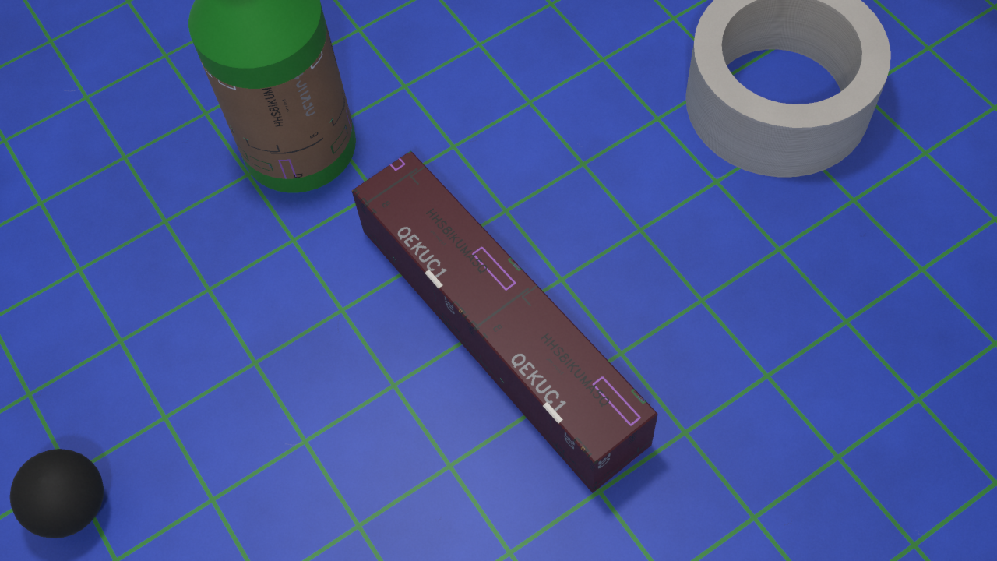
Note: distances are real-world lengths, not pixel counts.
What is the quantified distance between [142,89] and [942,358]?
0.484m

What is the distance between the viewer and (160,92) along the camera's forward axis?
71.0cm

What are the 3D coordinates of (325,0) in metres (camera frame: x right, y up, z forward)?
(-0.109, 0.176, 0.738)

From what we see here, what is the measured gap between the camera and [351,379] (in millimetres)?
616

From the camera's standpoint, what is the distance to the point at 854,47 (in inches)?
25.73

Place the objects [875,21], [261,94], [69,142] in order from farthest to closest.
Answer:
[69,142] > [875,21] > [261,94]

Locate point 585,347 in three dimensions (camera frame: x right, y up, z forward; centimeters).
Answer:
(4.2, -3.2, 56.9)

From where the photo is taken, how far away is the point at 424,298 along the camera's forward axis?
2.065 feet

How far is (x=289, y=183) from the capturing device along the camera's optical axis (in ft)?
2.176

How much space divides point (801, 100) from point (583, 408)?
252 mm

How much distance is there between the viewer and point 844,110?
0.623m

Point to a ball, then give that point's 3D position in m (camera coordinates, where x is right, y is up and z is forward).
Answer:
(56, 493), at (-0.208, -0.100, 0.551)

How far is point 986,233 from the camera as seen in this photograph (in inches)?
25.15

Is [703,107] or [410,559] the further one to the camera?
[703,107]

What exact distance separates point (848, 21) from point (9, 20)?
0.512 m

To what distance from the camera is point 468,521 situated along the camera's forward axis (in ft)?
1.894

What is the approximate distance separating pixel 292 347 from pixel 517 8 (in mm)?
259

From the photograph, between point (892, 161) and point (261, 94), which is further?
point (892, 161)
